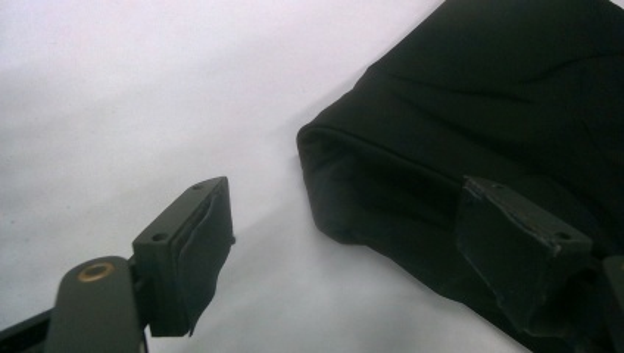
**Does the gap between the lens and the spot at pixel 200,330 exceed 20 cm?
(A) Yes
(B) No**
(B) No

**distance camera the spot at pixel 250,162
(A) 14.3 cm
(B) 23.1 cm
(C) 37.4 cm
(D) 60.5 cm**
(A) 14.3 cm

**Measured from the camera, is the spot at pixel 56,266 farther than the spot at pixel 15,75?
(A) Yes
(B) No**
(B) No

